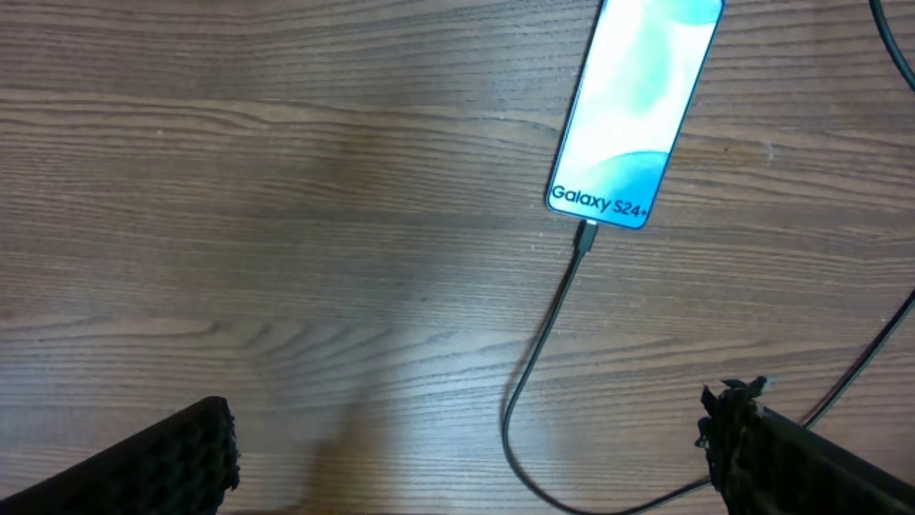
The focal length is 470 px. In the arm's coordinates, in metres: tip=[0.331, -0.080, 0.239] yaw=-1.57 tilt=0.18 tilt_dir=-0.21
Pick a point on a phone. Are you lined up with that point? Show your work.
Phone: pixel (652, 33)
Spot straight below the gripper: (444, 210)
Error right in the image ≈ 0.133 m
Error up in the image ≈ 0.117 m
Image right, in the arm's axes = (cos(yaw), sin(yaw)) = (cos(-1.57), sin(-1.57)) = (0.001, -1.000)
Image up, in the arm's axes = (-sin(yaw), cos(yaw)) = (1.000, 0.001)
Move = error right × image right + error up × image up = 0.133 × (0.001, -1.000) + 0.117 × (1.000, 0.001) = (0.117, -0.133) m
Goal = tip + move = (0.331, -0.080) + (0.117, -0.133) = (0.448, -0.213) m
Distance to move = √(0.117² + (-0.133)²) = 0.177 m
Lined up (within 0.02 m)? 0.177 ≥ 0.02, so no
